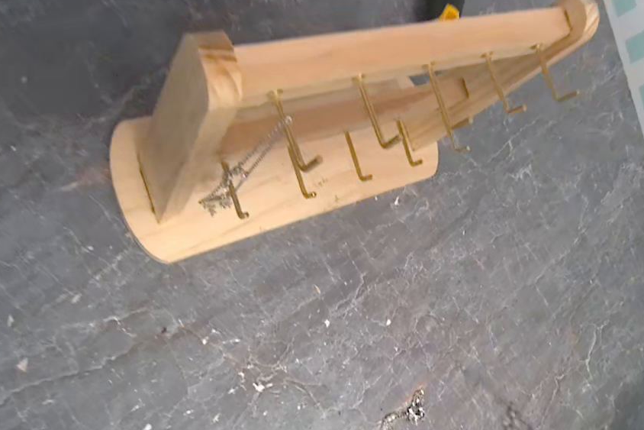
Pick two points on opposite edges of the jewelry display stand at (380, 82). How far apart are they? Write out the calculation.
Actual span ≈ 30.1 cm
Edge pixels: (110, 171), (599, 10)
Apparent span = √((599 − 110)² + (171 − 10)²) = 515 px
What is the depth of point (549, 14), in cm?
27.8
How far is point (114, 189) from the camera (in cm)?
32.4
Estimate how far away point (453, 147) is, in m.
0.470
